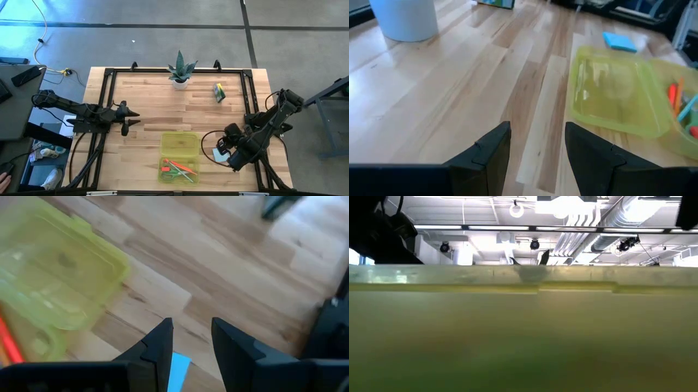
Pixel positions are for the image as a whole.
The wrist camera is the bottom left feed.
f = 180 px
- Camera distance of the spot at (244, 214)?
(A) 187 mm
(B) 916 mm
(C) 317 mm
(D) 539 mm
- C
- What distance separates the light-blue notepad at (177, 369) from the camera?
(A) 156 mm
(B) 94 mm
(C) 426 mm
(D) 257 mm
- D
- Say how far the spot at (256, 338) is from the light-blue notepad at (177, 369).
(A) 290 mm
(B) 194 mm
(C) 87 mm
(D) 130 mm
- D
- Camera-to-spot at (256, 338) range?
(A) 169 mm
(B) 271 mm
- B
